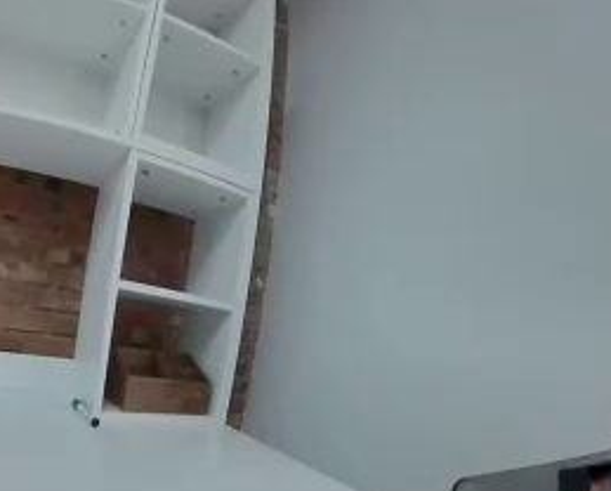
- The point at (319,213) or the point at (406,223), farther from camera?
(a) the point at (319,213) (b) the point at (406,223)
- (a)
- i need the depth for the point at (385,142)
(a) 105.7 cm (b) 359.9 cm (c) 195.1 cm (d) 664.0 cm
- (a)
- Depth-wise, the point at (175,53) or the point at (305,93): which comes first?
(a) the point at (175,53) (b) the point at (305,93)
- (a)
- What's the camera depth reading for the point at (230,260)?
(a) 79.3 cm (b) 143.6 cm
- (a)
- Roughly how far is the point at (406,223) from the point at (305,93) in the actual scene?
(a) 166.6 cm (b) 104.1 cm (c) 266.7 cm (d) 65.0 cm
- (d)
